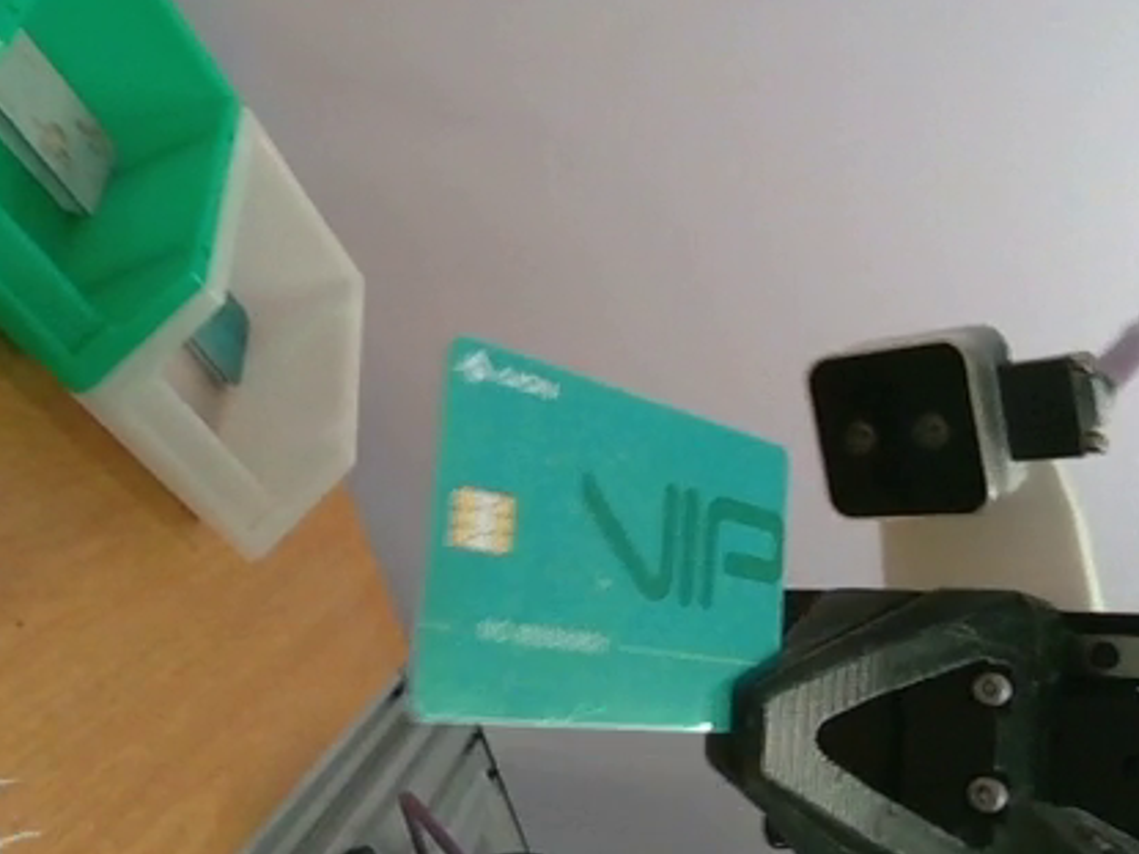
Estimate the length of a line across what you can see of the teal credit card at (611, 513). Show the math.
True span ≈ 5.2 cm
Opposite edges: (586, 725), (626, 395)
Apparent span = sqrt((626 - 586)^2 + (725 - 395)^2) = 332 px
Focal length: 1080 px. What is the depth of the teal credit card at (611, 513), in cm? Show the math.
Depth = focal length * true span / apparent span = 1080 * 5.2 / 332 = 16.9 cm
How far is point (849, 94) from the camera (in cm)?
61.9
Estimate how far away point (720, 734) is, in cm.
18.8
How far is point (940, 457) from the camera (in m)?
0.248
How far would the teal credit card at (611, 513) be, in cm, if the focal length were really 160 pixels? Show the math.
Depth = focal length * true span / apparent span = 160 * 5.2 / 332 = 2.5 cm
